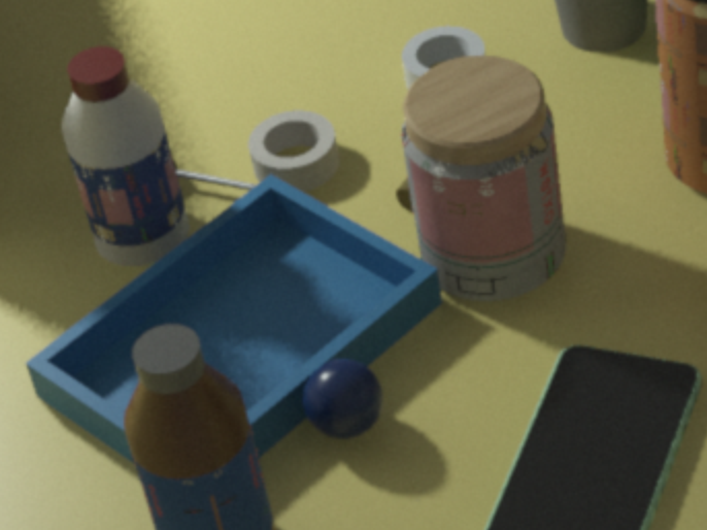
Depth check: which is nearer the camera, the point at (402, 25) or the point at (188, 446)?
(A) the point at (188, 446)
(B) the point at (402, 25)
A
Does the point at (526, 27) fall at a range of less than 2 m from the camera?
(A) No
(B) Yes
B
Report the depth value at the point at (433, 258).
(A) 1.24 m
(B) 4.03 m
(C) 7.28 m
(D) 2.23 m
A
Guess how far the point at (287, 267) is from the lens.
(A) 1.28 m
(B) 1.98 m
A
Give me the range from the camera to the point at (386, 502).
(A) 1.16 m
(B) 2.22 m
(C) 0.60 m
A
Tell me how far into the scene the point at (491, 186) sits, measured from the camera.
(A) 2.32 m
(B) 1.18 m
B
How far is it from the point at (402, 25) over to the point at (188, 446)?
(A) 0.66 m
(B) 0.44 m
B
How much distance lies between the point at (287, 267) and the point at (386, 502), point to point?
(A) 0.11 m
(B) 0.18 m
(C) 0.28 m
B
